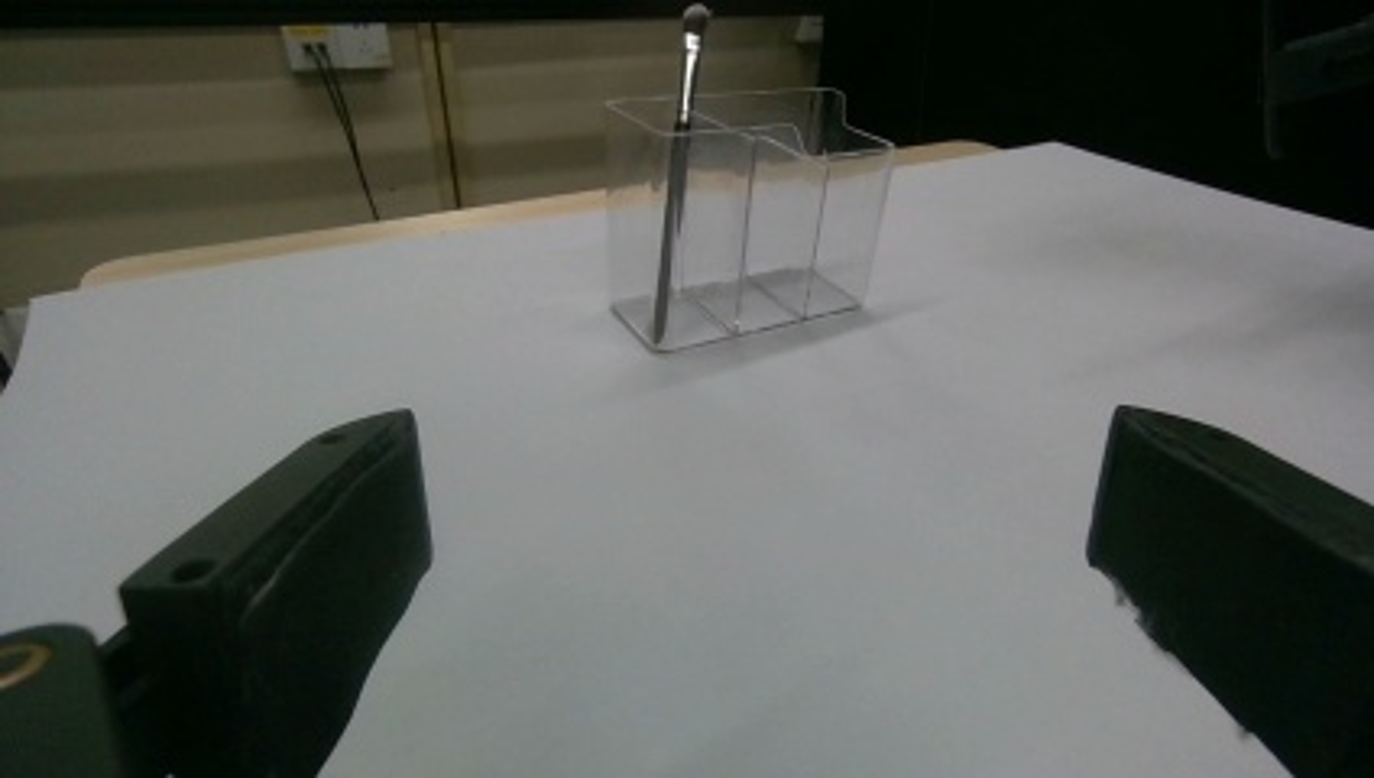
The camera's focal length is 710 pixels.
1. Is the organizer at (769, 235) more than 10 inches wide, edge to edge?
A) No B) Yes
A
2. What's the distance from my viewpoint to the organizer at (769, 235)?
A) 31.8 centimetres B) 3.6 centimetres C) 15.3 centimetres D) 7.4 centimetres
A
